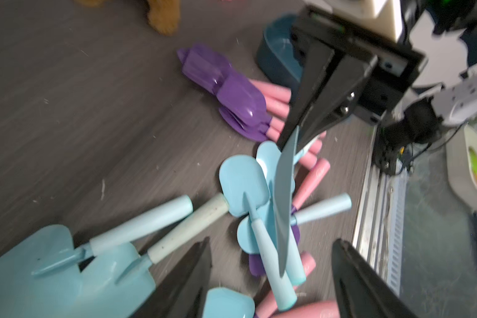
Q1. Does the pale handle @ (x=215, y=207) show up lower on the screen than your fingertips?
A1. No.

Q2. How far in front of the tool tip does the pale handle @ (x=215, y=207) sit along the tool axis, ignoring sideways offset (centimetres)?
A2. Close to 13.4 cm.

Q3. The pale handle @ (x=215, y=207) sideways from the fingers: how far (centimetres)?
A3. 6.5 cm left, roughly.

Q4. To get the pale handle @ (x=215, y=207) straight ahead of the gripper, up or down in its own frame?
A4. Move down.

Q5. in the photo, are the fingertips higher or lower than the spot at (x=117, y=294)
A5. The fingertips are higher in the photo.

